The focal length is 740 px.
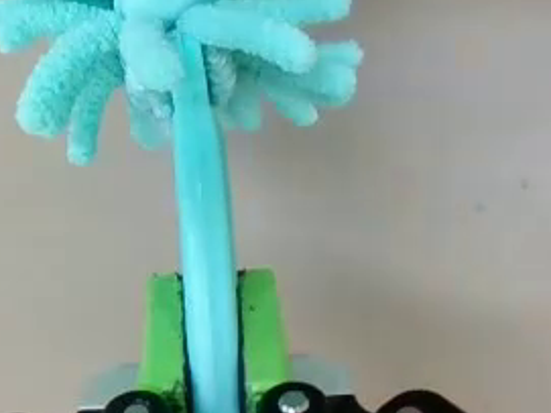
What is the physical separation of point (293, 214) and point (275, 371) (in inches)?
9.68

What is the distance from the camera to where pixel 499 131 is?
35.5 cm

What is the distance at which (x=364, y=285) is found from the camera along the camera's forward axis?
0.362 m

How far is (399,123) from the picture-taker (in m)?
0.359

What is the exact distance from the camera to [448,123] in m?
0.357

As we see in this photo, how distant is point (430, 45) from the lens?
357mm

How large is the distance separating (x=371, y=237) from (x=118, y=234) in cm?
12.7

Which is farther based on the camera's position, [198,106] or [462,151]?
[462,151]

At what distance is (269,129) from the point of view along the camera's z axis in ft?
1.199

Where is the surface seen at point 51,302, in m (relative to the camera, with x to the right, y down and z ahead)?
(-0.117, 0.052, 0.378)

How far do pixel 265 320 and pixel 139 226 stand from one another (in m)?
0.251

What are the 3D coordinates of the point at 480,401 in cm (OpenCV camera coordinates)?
(10.6, 9.8, 35.8)

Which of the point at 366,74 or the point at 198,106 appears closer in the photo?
the point at 198,106

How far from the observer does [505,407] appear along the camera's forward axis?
357mm

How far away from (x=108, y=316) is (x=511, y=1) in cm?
26.0

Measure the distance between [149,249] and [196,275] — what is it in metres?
0.247

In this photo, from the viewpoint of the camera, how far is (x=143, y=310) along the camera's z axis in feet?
1.224

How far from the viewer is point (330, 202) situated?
36.4 cm

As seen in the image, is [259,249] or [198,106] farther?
[259,249]

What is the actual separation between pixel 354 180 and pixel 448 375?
10.8 cm

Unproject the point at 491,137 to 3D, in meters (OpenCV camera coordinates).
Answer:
(0.107, -0.031, 0.355)
